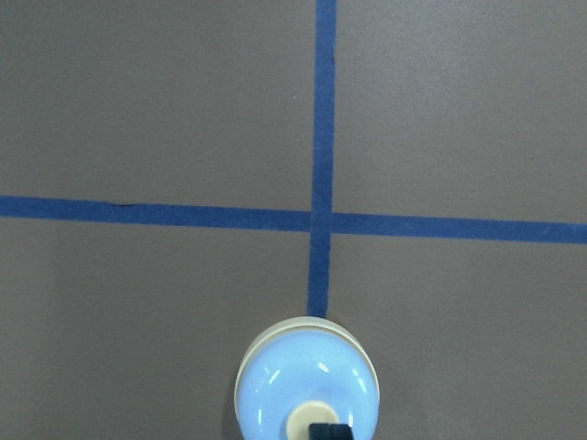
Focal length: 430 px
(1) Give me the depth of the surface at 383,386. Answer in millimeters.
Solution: 198mm.
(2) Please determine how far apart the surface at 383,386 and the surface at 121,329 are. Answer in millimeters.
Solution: 124mm.
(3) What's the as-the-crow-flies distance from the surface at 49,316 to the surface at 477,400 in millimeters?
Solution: 202mm.
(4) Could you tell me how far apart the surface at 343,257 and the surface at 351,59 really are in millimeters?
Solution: 95mm.
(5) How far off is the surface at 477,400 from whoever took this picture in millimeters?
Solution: 199mm.
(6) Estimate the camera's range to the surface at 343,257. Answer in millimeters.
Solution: 200mm.
